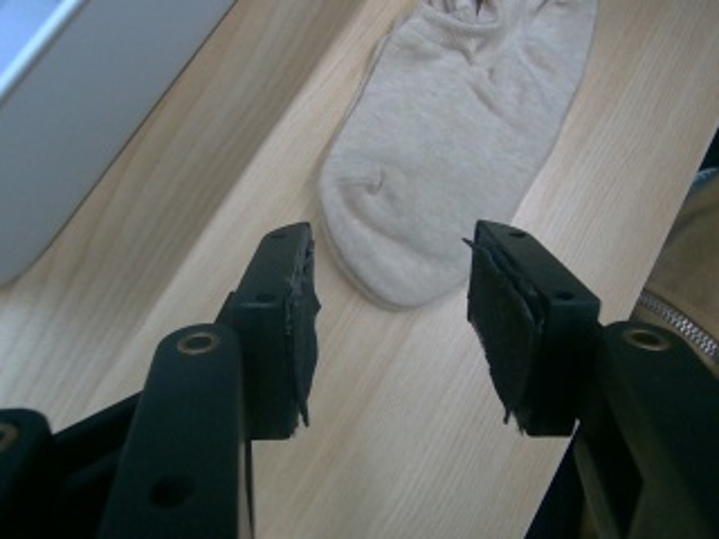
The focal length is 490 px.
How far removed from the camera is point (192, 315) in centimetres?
19.0

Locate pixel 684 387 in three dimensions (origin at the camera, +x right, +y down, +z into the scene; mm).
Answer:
(42, 15, 63)

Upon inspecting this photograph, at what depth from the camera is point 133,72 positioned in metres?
0.164

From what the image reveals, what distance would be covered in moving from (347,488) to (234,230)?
0.111 meters

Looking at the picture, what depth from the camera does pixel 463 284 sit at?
20.8 centimetres

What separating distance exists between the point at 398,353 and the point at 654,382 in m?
0.139

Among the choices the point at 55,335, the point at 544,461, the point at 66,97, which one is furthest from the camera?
the point at 544,461

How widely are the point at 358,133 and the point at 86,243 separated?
118 millimetres

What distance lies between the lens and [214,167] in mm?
199

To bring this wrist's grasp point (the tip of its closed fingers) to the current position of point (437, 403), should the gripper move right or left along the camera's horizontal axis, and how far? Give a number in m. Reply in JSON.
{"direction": "right", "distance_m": 0.027}

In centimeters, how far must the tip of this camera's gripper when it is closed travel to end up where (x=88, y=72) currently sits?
10.4

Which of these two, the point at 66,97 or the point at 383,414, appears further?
the point at 383,414

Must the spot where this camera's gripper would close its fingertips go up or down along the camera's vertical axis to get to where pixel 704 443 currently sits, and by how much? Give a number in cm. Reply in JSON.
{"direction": "down", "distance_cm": 2.4}

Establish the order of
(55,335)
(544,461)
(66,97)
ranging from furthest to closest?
(544,461)
(55,335)
(66,97)

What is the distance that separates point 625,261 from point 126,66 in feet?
0.707

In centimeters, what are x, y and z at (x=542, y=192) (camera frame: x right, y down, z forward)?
(8.2, -3.5, 21.9)

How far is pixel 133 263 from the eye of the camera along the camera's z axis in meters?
0.189

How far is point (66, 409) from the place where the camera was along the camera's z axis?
0.179 metres

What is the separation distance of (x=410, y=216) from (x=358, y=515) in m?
0.122

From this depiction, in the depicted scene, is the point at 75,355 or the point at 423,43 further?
the point at 423,43

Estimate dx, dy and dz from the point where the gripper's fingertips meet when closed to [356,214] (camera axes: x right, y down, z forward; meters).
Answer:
(-0.006, -0.019, 0.097)

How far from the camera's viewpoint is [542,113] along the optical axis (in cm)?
22.5

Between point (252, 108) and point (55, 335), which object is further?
point (252, 108)

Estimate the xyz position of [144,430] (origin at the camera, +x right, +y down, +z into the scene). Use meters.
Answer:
(-0.025, 0.019, 0.057)

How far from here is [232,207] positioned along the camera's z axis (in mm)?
198

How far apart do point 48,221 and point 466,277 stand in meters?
0.161

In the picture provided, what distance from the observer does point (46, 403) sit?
0.584ft
